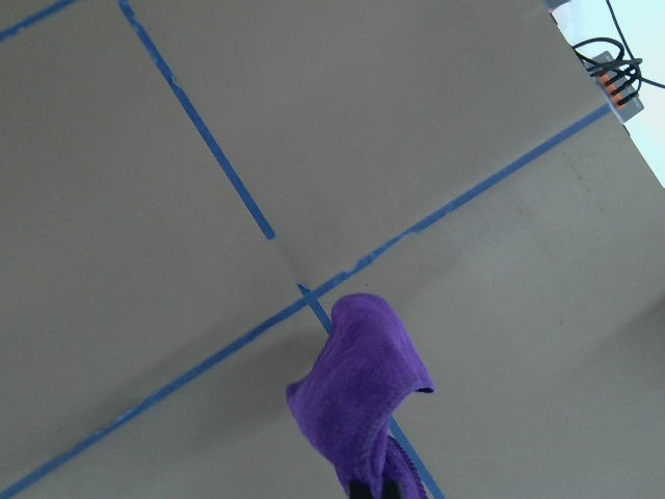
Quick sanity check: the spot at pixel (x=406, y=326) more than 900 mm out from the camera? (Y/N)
N
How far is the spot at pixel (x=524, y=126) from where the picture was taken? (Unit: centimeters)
The depth is 53.2 cm.
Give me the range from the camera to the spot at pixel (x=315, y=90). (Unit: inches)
Maybe 20.3 in.
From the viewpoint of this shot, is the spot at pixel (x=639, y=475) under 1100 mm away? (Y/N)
Y
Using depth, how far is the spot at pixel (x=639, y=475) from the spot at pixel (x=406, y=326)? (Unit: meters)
Just about 0.300 m.
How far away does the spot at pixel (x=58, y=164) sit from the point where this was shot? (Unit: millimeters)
Estimated at 487 mm.
